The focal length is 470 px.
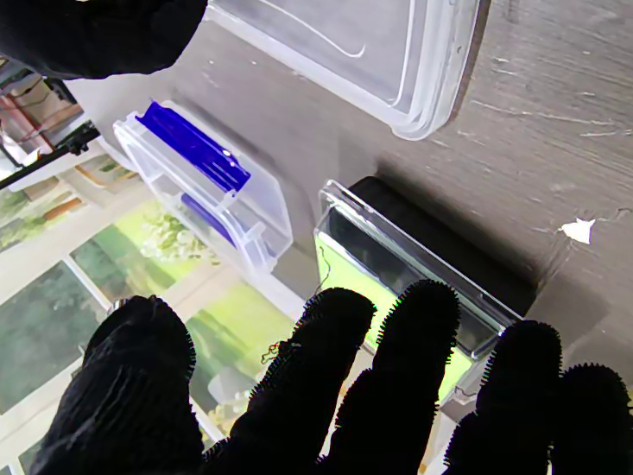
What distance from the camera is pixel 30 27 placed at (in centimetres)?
22.3

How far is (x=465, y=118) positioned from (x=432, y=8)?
0.06m

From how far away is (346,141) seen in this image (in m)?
0.31

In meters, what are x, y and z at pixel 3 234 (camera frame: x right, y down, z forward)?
(-0.629, -0.006, 0.941)

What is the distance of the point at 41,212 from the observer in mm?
969

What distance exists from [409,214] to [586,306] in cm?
10.7

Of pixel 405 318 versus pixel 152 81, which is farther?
pixel 152 81

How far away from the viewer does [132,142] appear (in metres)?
0.48

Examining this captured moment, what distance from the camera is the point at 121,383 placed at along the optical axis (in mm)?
82

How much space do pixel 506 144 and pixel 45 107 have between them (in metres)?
3.09

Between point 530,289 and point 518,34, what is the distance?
0.14m

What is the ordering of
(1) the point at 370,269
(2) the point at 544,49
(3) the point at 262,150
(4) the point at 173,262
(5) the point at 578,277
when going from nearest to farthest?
1. (2) the point at 544,49
2. (5) the point at 578,277
3. (1) the point at 370,269
4. (3) the point at 262,150
5. (4) the point at 173,262

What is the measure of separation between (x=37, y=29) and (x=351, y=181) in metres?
0.21

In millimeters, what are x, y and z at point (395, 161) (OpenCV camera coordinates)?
(47, -45, 284)

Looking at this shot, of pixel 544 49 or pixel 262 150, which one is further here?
pixel 262 150

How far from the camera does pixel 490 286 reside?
256mm

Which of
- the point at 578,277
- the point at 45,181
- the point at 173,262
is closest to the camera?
the point at 578,277

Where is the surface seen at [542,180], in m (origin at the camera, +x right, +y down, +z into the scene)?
(0.100, -0.025, 0.210)

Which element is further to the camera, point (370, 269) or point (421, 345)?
point (370, 269)

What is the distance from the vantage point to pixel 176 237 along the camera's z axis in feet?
2.69

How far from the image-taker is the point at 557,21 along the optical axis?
15.9 cm

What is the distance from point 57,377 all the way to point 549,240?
0.68 meters

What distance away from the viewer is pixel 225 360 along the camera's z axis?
0.62 meters
